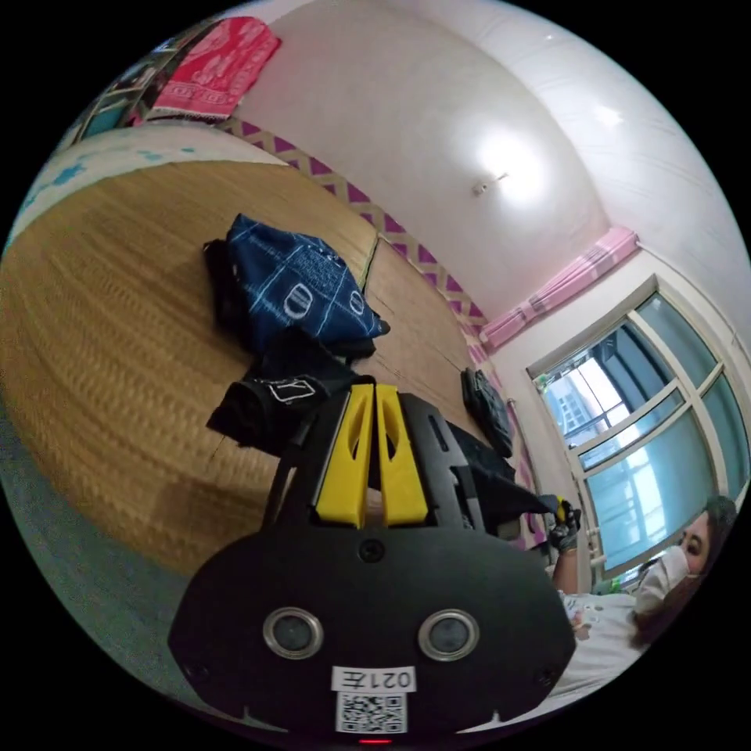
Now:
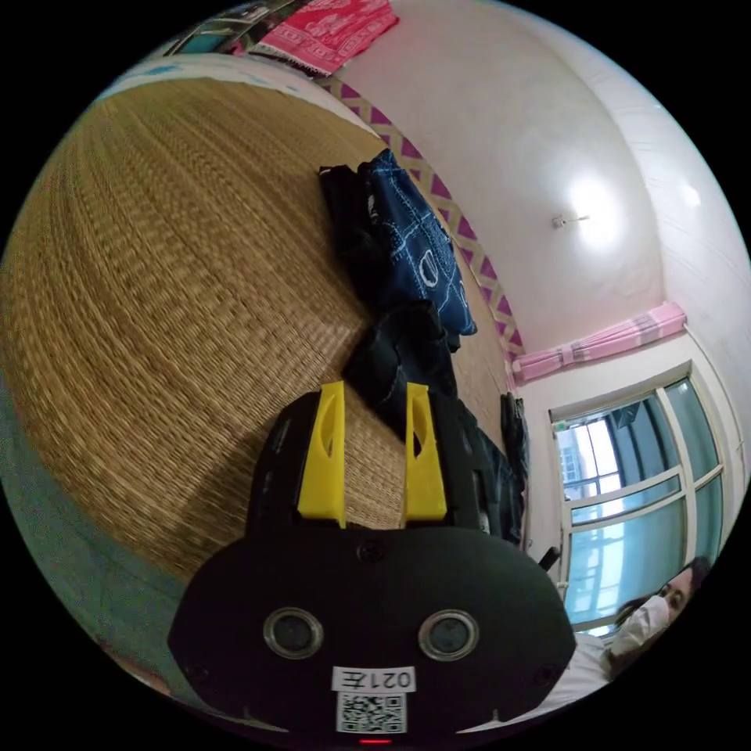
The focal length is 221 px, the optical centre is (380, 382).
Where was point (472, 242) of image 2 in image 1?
[403, 235]
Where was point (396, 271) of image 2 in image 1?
[257, 321]
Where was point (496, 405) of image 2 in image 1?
[454, 385]
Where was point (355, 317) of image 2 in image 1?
[241, 368]
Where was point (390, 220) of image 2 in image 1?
[245, 281]
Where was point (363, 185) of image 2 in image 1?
[227, 255]
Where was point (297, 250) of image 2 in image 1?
[188, 335]
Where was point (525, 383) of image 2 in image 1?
[496, 350]
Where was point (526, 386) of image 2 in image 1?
[497, 352]
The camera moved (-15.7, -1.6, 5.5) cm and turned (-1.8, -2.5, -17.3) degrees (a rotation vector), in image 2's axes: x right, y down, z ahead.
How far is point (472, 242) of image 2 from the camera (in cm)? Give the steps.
In image 1: (403, 235)
Lens distortion: too large to triangulate
Estimated depth ≈ 170.9 cm
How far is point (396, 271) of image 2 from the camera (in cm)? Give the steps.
In image 1: (257, 321)
Lens distortion: too large to triangulate
Estimated depth ≈ 24.6 cm
